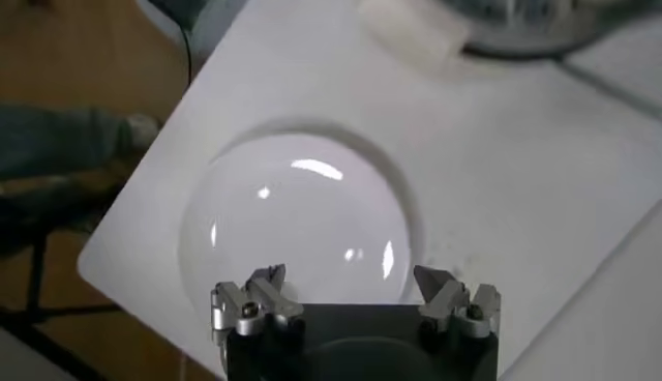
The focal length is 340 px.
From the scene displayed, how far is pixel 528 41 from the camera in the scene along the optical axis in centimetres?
30.9

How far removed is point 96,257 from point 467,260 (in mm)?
529

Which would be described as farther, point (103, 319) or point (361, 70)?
point (103, 319)

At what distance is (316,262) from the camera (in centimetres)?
48.1

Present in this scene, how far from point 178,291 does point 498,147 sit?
0.492 meters

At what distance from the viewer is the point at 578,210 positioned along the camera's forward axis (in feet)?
1.532

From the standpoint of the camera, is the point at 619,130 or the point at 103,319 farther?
the point at 103,319

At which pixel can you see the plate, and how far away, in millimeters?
[301, 233], 476 millimeters

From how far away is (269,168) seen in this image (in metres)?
0.453

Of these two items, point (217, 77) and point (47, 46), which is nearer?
point (217, 77)

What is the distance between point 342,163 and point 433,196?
0.443ft

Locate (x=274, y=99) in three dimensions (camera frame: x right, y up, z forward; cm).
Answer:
(-8.1, 12.6, 45.9)

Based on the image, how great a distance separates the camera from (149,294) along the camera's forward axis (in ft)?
1.626

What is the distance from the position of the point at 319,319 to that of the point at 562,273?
1.517 ft

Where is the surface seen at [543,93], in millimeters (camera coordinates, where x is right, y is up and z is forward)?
(277, 133, 451)

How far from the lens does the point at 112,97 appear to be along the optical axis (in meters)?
1.217

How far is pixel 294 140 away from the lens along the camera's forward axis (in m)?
0.461

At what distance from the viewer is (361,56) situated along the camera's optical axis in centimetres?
45.0
